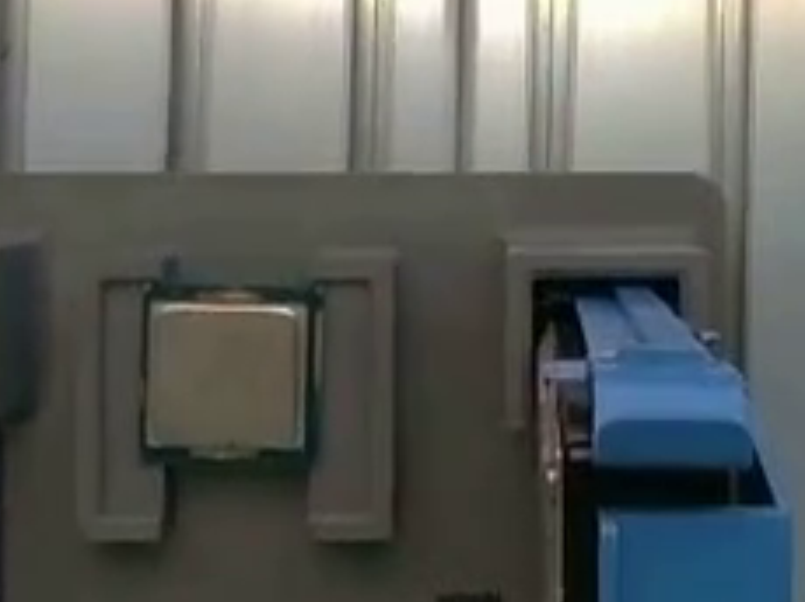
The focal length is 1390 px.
- Determine whether the square silver chip is narrower than 2cm. Write 1 for yes and 0 for no.
- 0
- What is the depth value of the square silver chip? No need to be exact.
- The depth is 28cm.
